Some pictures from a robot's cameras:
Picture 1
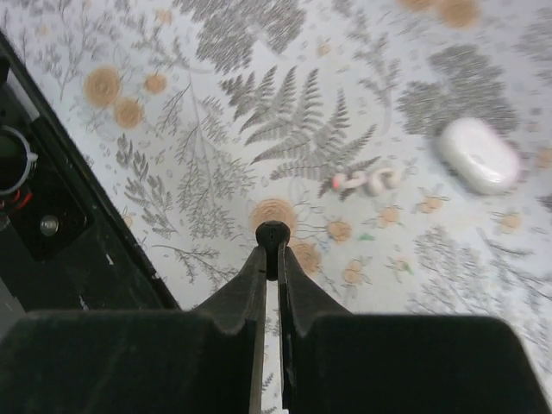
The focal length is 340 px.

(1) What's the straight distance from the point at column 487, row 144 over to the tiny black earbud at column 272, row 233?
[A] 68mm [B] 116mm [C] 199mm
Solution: C
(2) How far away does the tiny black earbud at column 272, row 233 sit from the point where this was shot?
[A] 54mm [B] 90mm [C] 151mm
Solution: C
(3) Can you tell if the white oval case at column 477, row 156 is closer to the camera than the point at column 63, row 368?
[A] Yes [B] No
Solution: B
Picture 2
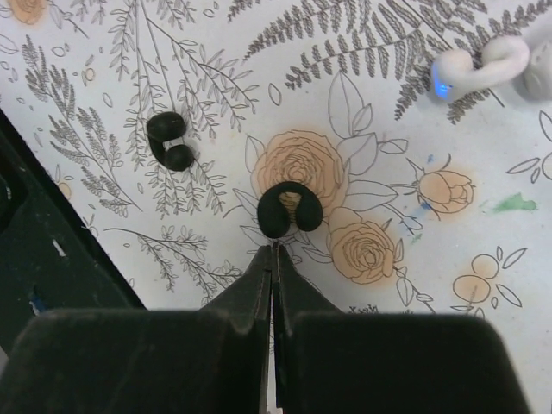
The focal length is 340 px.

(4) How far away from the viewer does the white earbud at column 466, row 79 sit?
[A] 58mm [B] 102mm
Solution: B
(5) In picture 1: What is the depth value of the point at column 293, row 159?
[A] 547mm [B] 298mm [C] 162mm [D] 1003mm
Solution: B
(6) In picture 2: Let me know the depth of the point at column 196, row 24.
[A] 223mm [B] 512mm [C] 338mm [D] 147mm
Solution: D
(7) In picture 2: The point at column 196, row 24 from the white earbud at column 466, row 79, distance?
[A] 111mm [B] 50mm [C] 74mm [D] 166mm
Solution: A
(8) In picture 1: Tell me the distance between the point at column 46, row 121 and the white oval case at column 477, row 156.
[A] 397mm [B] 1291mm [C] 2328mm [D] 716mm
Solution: A
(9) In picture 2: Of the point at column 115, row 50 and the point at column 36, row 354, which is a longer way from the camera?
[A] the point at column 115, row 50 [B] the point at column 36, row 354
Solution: A
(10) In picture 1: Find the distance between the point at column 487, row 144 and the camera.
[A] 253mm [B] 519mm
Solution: A
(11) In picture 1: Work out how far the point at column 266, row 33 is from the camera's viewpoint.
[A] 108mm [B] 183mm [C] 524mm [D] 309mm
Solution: D
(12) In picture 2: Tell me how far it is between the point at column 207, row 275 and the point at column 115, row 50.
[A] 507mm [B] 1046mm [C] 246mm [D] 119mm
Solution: D
